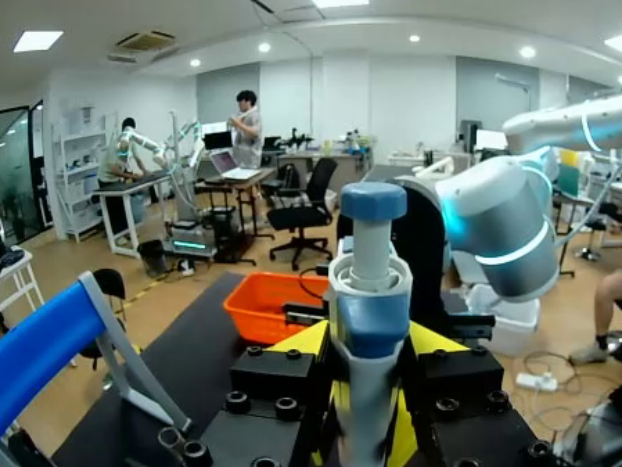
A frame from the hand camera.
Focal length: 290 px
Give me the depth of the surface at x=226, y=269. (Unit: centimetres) 255.9 centimetres
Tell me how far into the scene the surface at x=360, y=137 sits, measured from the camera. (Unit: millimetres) 3946 millimetres
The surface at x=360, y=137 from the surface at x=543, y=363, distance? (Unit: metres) 3.563 metres
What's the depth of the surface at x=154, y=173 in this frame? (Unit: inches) 125.7 inches
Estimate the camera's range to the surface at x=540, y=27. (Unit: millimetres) 2078 millimetres
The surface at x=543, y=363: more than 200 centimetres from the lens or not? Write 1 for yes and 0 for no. 0
